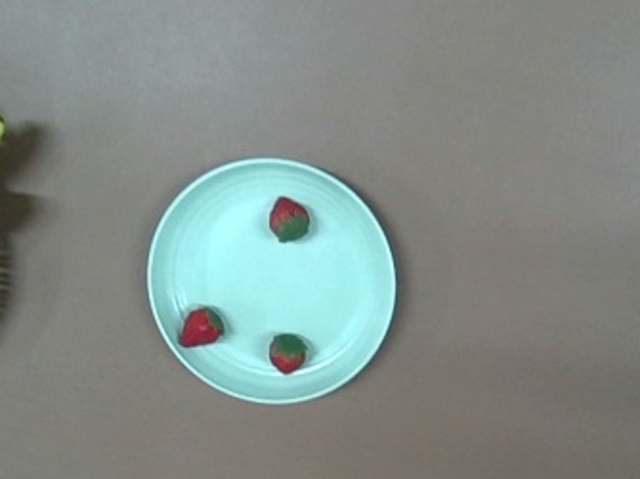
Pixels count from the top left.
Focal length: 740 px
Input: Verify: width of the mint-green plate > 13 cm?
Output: yes
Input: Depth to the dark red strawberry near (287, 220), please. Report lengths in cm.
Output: 58.0
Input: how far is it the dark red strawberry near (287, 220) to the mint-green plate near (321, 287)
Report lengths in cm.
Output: 6.5
